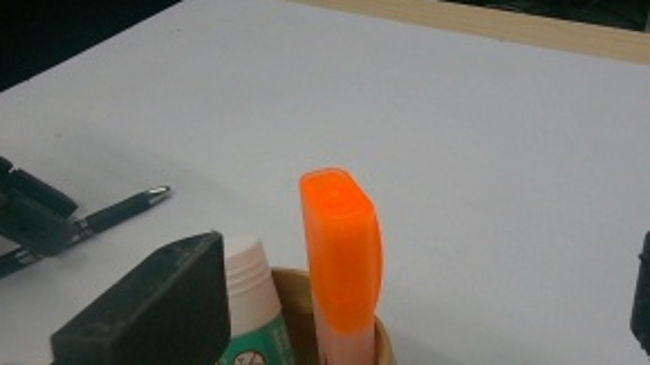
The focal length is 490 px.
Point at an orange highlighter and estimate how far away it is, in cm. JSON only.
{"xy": [341, 222], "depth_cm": 11.6}
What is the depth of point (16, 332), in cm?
26.5
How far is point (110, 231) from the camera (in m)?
0.313
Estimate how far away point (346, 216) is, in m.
0.116
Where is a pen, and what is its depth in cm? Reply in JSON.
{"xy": [133, 207], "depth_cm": 31.9}
